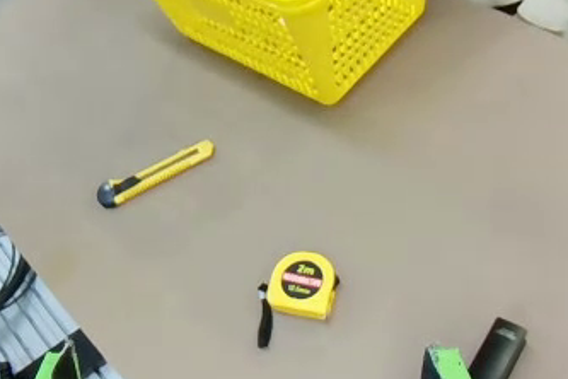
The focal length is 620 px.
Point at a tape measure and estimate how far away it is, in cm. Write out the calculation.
Position in the image: (302, 284)
Edge pixels: (263, 307), (335, 272)
Size in pixels = √((335 - 263)² + (307 - 272)²) = 80 px
Real size ≈ 7.4 cm
Depth = focal length · real size / size in pixels = 620 · 7.4 / 80 = 57.4 cm
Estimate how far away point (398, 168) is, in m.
0.613
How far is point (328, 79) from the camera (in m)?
0.630
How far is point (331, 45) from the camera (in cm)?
59.3
